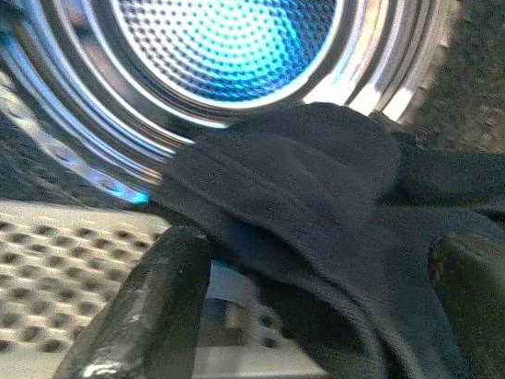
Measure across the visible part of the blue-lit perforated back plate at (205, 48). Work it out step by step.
True span ≈ 28.4 cm
Edges: (132, 48), (322, 48)
Span in the image = 322 − 132 = 190 px
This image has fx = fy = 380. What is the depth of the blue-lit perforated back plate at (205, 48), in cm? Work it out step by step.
Depth = focal length × true span ÷ span in the image = 380 × 28.4 ÷ 190 = 56.8 cm
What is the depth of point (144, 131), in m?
0.533
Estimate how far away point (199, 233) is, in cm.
8.3
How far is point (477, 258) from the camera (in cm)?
7.9
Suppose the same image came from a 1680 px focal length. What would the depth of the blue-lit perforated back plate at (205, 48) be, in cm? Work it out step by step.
Depth = focal length × true span ÷ span in the image = 1680 × 28.4 ÷ 190 = 251.1 cm
